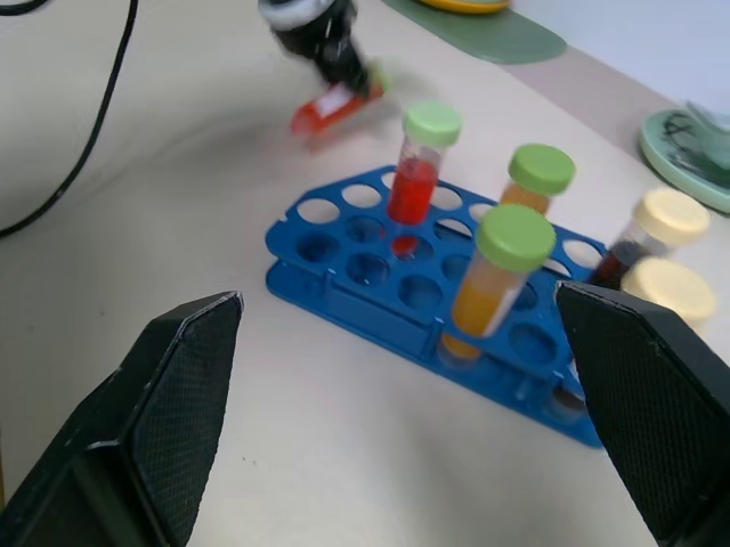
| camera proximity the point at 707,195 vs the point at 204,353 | The point at 204,353. |
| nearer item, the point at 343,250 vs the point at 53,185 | The point at 343,250. |
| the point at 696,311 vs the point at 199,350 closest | The point at 199,350. |
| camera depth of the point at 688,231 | 222 mm. |
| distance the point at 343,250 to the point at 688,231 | 183 mm. |
